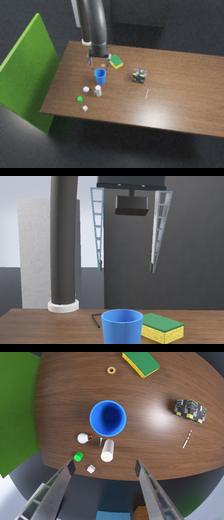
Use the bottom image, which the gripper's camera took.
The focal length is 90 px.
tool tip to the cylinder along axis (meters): 0.109
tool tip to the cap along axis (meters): 0.169
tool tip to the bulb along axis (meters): 0.168
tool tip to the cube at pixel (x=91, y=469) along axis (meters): 0.170
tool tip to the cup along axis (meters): 0.190
